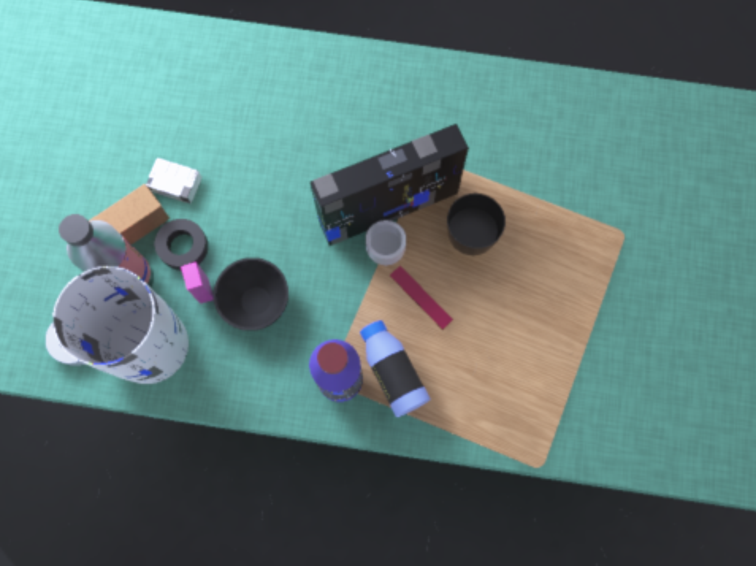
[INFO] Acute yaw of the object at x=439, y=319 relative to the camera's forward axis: 41 deg
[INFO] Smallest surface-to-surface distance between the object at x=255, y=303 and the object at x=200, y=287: 0.7cm
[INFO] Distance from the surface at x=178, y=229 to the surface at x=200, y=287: 10.2cm
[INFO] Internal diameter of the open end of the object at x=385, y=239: 3.9cm
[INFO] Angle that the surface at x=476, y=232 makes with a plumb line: 90 deg
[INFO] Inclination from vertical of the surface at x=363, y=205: 0 deg
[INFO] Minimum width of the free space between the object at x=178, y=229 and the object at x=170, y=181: 2.6cm
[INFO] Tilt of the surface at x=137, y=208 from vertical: 89 deg
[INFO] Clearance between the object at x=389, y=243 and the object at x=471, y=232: 5.0cm
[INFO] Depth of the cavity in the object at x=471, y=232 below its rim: 3.6cm
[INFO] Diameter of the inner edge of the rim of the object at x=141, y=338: 9.7cm
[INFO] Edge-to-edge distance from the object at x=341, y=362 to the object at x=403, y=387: 1.0cm
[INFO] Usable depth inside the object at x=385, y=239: 2.5cm
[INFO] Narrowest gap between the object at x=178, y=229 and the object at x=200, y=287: 1.7cm
